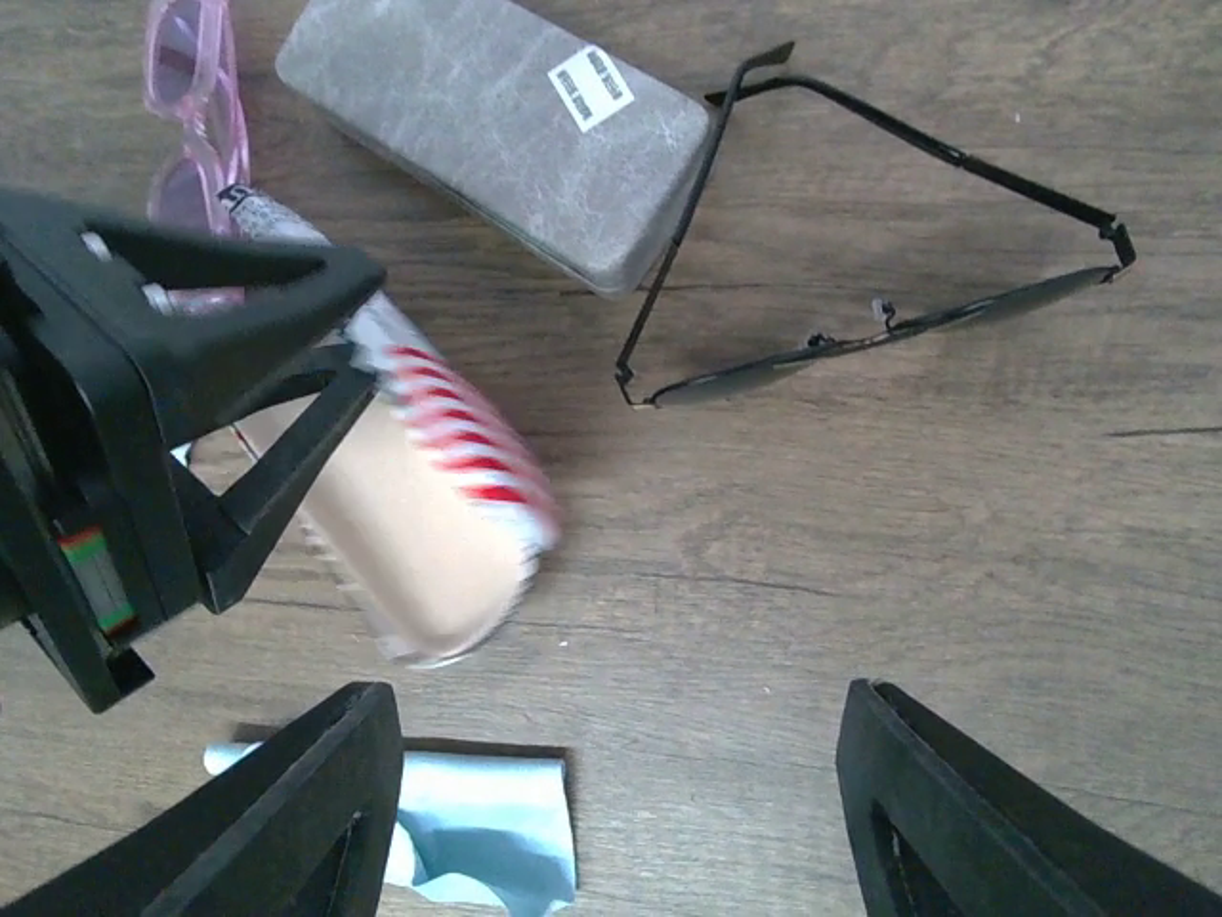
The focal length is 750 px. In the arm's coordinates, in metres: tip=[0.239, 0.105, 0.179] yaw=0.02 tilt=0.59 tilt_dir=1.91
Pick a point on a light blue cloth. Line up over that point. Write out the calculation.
Light blue cloth: pixel (485, 830)
Going straight down, the gripper lands at: (719, 613)
Offset right in the image ≈ -0.085 m
Offset up in the image ≈ -0.078 m
Image right, in the arm's axes = (cos(yaw), sin(yaw)) = (cos(0.02), sin(0.02)) = (1.000, 0.020)
Image up, in the arm's axes = (-sin(yaw), cos(yaw)) = (-0.020, 1.000)
Move = offset right × image right + offset up × image up = -0.085 × (1.000, 0.020) + (-0.078) × (-0.020, 1.000) = (-0.083, -0.080) m
New position = tip + move = (0.239, 0.105) + (-0.083, -0.080) = (0.156, 0.025) m
Distance to move = √((-0.083)² + (-0.080)²) = 0.115 m
Lined up before the move (within 0.02 m)? 0.115 ≥ 0.02, so no
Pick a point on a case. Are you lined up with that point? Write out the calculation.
Case: pixel (558, 142)
Going straight down, the gripper lands at: (719, 613)
Offset right in the image ≈ -0.048 m
Offset up in the image ≈ 0.157 m
Image right, in the arm's axes = (cos(yaw), sin(yaw)) = (cos(0.02), sin(0.02)) = (1.000, 0.020)
Image up, in the arm's axes = (-sin(yaw), cos(yaw)) = (-0.020, 1.000)
Move = offset right × image right + offset up × image up = -0.048 × (1.000, 0.020) + 0.157 × (-0.020, 1.000) = (-0.051, 0.156) m
New position = tip + move = (0.239, 0.105) + (-0.051, 0.156) = (0.188, 0.261) m
Distance to move = √((-0.051)² + 0.156²) = 0.164 m
Lined up (within 0.02 m)? 0.164 ≥ 0.02, so no
